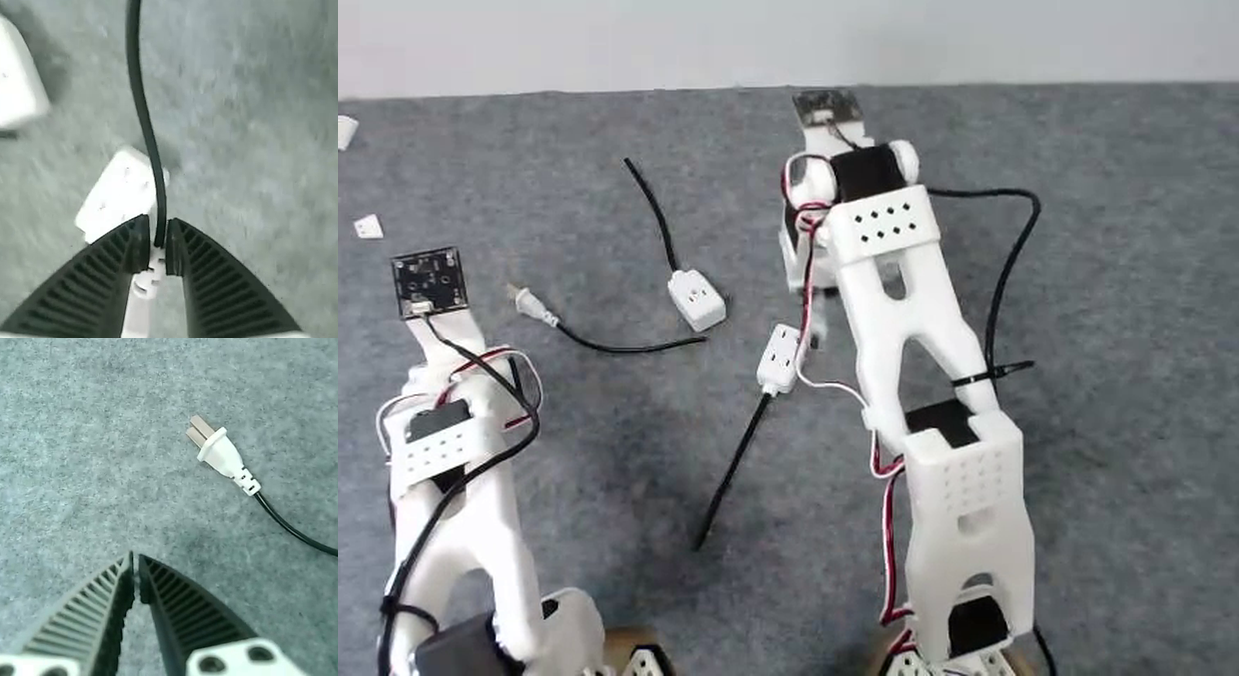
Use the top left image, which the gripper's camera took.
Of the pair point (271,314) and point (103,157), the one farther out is point (103,157).
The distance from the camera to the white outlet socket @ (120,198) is 19.9 cm.
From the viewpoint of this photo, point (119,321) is 9.9 cm away.
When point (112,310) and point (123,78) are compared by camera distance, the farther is point (123,78).
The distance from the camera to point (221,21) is 18.4 cm.
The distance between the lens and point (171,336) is 24.3 cm.
